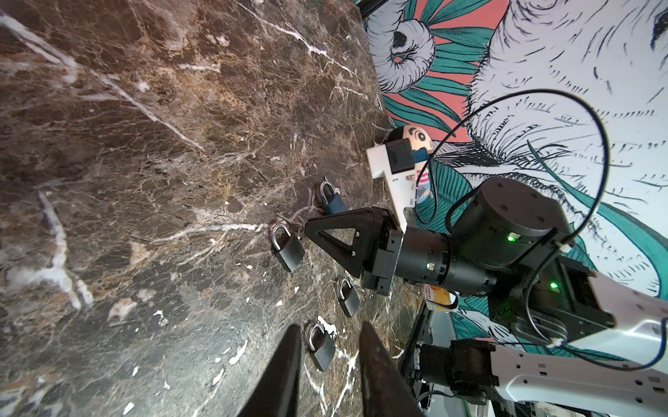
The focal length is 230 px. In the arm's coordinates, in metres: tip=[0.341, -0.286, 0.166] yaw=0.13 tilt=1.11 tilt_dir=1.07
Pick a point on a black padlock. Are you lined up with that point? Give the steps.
Black padlock: pixel (291, 254)
Going straight down, the gripper lands at: (177, 315)
Offset right in the picture ≈ 0.103 m
Offset up in the picture ≈ 0.053 m
Picture right, in the arm's axes = (cos(yaw), sin(yaw)) = (cos(0.13), sin(0.13)) = (0.992, 0.130)
Picture up, in the arm's axes = (-sin(yaw), cos(yaw)) = (-0.130, 0.992)
Move = offset right × picture right + offset up × picture up = 0.103 × (0.992, 0.130) + 0.053 × (-0.130, 0.992) = (0.095, 0.066) m
New position = tip + move = (0.341, -0.286) + (0.095, 0.066) = (0.436, -0.220) m
Length of the move = √(0.095² + 0.066²) = 0.116 m
Lined up (within 0.02 m)? 0.116 ≥ 0.02, so no
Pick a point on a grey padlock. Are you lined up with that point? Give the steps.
Grey padlock: pixel (318, 341)
Going straight down, the gripper lands at: (177, 315)
Offset right in the picture ≈ 0.165 m
Offset up in the picture ≈ -0.039 m
Picture right, in the arm's axes = (cos(yaw), sin(yaw)) = (cos(0.13), sin(0.13)) = (0.992, 0.130)
Picture up, in the arm's axes = (-sin(yaw), cos(yaw)) = (-0.130, 0.992)
Move = offset right × picture right + offset up × picture up = 0.165 × (0.992, 0.130) + (-0.039) × (-0.130, 0.992) = (0.169, -0.017) m
New position = tip + move = (0.341, -0.286) + (0.169, -0.017) = (0.510, -0.303) m
Length of the move = √(0.169² + (-0.017)²) = 0.170 m
Lined up (within 0.02 m)? 0.170 ≥ 0.02, so no
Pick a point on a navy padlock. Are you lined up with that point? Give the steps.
Navy padlock: pixel (330, 203)
Going straight down, the gripper lands at: (177, 315)
Offset right in the picture ≈ 0.171 m
Offset up in the picture ≈ 0.129 m
Picture right, in the arm's axes = (cos(yaw), sin(yaw)) = (cos(0.13), sin(0.13)) = (0.992, 0.130)
Picture up, in the arm's axes = (-sin(yaw), cos(yaw)) = (-0.130, 0.992)
Move = offset right × picture right + offset up × picture up = 0.171 × (0.992, 0.130) + 0.129 × (-0.130, 0.992) = (0.153, 0.150) m
New position = tip + move = (0.341, -0.286) + (0.153, 0.150) = (0.494, -0.136) m
Length of the move = √(0.153² + 0.150²) = 0.214 m
Lined up (within 0.02 m)? 0.214 ≥ 0.02, so no
